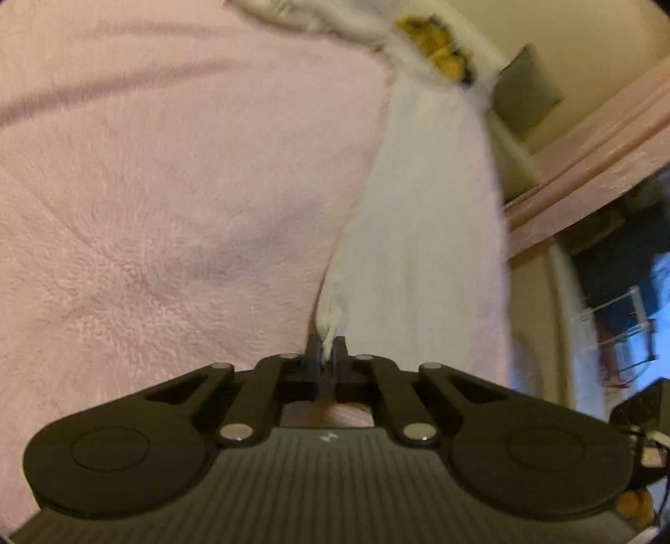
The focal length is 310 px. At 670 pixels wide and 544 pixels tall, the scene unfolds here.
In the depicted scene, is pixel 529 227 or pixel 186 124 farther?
pixel 529 227

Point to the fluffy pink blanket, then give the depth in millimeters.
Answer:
(168, 209), 156 millimeters

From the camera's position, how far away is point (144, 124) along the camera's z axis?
164mm

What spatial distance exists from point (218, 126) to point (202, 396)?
0.202 metres

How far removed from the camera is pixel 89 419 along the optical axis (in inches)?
2.08

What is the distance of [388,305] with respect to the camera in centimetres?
23.1

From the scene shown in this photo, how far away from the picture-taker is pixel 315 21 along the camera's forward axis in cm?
37.3

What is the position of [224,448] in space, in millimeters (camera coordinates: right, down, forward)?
(-24, 37, 58)

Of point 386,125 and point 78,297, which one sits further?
point 386,125

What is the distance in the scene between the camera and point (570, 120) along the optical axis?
1198 mm

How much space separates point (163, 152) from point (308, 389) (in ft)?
0.563

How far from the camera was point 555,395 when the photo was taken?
2.464ft

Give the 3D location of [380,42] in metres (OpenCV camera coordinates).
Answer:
(0.092, -0.481, 0.490)

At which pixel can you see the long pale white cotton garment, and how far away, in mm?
(422,234), 292 mm

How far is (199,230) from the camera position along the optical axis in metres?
0.163

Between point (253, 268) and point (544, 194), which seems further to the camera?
point (544, 194)

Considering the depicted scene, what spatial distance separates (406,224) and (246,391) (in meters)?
0.238

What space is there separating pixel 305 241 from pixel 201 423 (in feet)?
0.508

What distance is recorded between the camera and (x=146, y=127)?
165 mm
